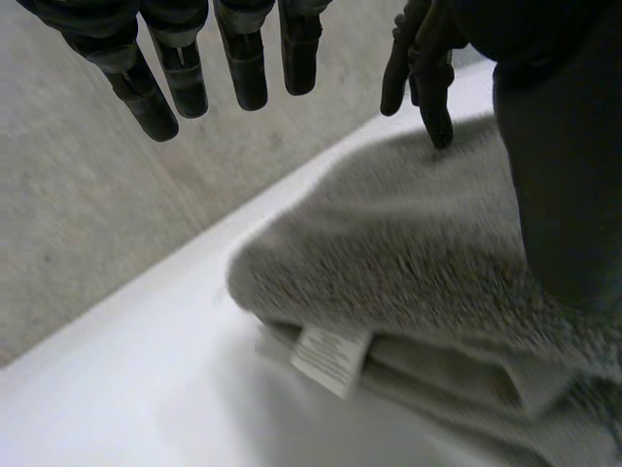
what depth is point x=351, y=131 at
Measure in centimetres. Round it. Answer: Approximately 80 cm.
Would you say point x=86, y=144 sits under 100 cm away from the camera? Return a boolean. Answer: True
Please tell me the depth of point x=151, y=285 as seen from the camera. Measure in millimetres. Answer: Approximately 528 mm.
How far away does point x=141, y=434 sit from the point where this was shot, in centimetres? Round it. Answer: Approximately 23 cm.
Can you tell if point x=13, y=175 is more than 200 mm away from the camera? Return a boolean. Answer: True
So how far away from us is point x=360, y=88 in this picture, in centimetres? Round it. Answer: Approximately 80 cm.
